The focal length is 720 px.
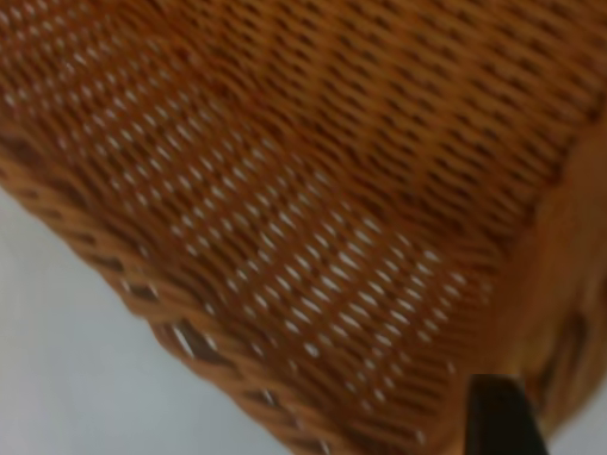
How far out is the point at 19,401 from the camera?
439mm

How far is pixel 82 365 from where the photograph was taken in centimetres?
38.9

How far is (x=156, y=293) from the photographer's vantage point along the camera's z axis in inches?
7.75

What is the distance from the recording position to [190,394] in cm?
34.5

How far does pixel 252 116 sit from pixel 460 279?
3.74 inches

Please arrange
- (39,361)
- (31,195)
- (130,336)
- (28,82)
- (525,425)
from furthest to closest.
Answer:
(39,361) → (130,336) → (28,82) → (31,195) → (525,425)

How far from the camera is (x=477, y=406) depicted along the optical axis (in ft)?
0.362

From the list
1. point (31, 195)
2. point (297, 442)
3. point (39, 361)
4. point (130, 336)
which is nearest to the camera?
point (297, 442)

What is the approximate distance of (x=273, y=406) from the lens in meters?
0.178

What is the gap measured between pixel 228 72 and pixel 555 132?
0.389ft

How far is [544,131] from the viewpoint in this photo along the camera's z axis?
0.209 meters

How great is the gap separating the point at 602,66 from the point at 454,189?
57 millimetres

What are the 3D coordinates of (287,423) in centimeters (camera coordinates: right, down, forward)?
(-0.4, 4.8, 17.6)

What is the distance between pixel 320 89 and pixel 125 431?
0.750 ft

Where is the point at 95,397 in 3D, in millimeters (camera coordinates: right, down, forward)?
(-110, 91, 391)

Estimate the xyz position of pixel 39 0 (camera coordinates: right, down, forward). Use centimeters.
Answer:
(-9.5, -8.2, 27.0)

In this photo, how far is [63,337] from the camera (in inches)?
15.44

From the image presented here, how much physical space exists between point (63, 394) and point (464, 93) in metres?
0.294

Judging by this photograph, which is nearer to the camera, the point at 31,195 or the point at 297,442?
the point at 297,442

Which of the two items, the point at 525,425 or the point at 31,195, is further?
the point at 31,195

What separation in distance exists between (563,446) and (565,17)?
137 mm

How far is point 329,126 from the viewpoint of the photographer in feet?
0.820
